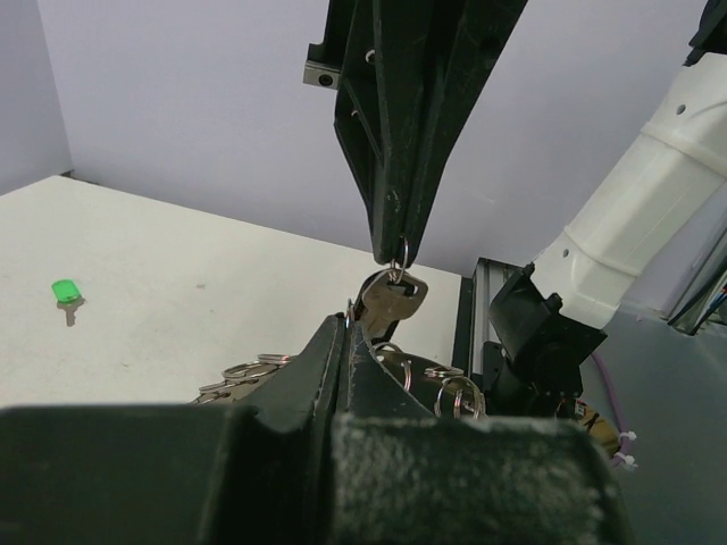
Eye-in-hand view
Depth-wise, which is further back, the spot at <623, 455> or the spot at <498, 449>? the spot at <623, 455>
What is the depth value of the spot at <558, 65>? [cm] roughly 54.3 centimetres
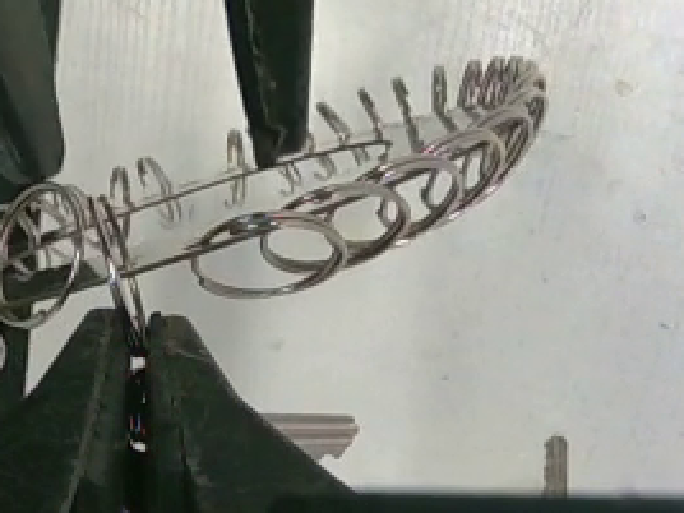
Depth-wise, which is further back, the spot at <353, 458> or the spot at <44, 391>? the spot at <353, 458>
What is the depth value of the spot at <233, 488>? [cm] roughly 8.3 centimetres
